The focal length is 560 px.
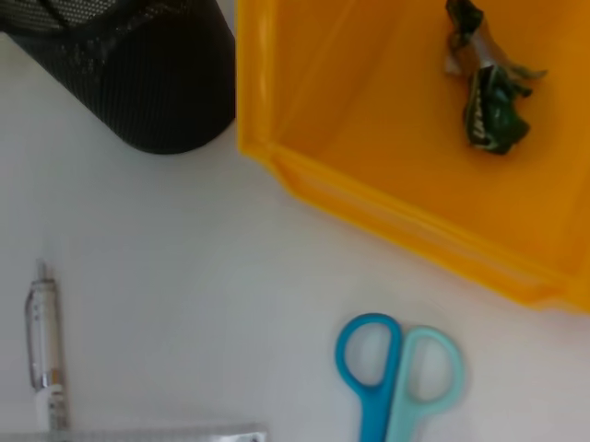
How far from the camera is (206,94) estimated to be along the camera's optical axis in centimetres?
25.6

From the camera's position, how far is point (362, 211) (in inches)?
8.77

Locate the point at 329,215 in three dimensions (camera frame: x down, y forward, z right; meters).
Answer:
(-0.003, 0.263, 0.013)

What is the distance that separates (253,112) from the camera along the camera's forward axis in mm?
205

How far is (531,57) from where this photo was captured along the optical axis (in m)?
0.268

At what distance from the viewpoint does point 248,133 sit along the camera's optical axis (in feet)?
0.687

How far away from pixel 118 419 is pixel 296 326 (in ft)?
0.292

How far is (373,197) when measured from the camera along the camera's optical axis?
20.2 cm

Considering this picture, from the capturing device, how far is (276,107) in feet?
0.679

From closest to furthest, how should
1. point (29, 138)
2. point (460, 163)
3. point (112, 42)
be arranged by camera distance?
point (112, 42) < point (460, 163) < point (29, 138)

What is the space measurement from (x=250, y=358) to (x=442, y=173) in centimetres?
12.1

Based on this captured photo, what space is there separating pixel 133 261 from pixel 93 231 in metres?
0.028

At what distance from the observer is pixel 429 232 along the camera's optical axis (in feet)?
0.675

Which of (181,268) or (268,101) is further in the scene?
(181,268)

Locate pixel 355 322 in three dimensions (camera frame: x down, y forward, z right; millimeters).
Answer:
(44, 241, 23)

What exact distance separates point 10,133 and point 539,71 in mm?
272

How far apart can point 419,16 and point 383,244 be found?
12.0 cm

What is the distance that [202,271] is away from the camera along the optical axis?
0.868 ft

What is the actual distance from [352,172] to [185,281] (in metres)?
0.094

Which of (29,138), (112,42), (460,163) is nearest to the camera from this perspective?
(112,42)

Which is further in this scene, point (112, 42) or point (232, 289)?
point (232, 289)

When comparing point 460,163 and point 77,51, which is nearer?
point 77,51

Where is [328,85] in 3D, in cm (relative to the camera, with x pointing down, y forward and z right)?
(-5.9, 24.1, 1.2)
